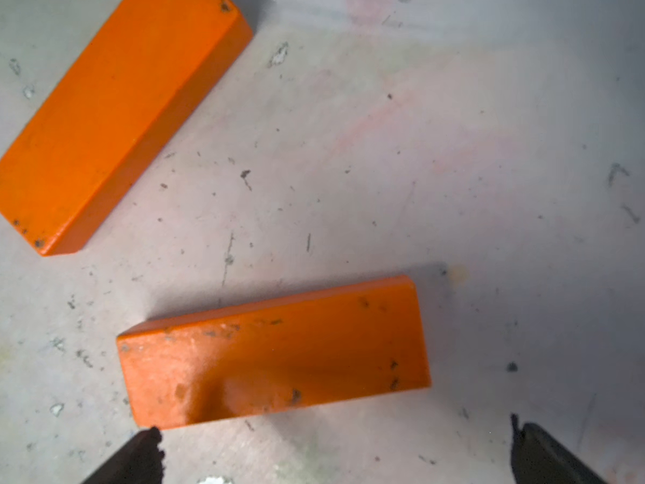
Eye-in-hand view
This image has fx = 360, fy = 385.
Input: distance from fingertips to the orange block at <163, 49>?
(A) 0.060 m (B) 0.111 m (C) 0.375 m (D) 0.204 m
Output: B
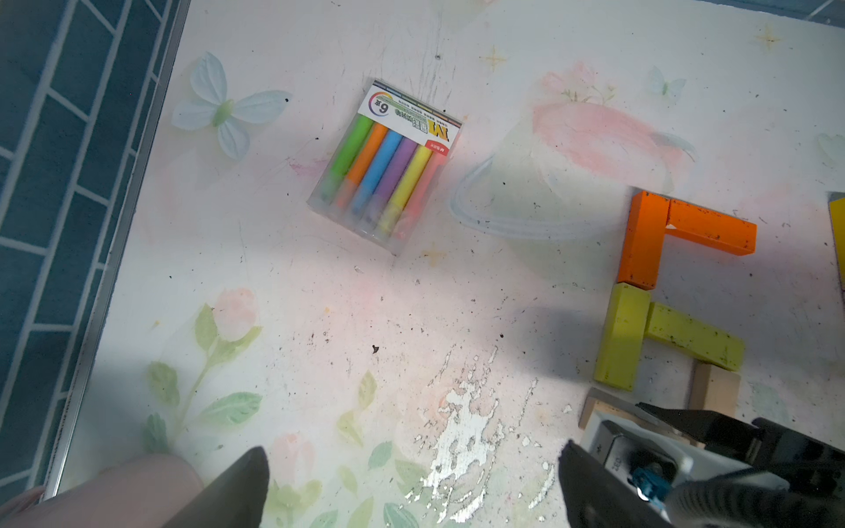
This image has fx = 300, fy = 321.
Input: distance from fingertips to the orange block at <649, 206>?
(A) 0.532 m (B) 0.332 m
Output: B
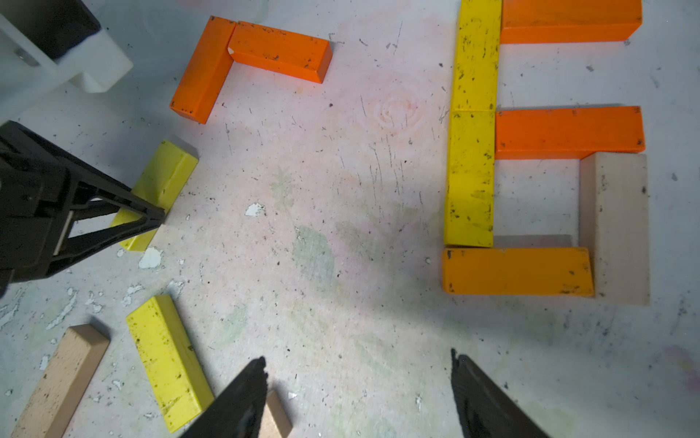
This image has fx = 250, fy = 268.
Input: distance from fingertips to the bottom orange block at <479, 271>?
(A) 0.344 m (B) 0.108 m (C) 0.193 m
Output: B
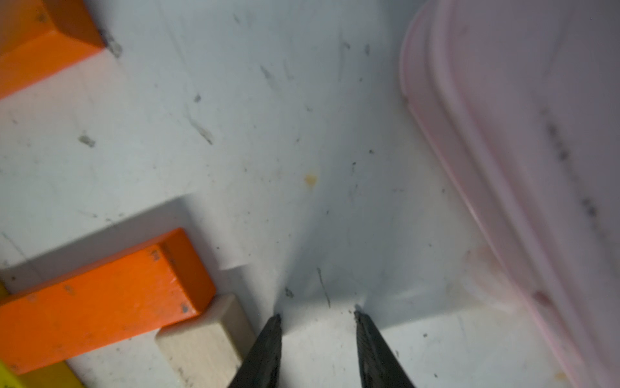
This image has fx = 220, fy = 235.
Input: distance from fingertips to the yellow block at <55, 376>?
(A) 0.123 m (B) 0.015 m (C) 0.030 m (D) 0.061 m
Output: A
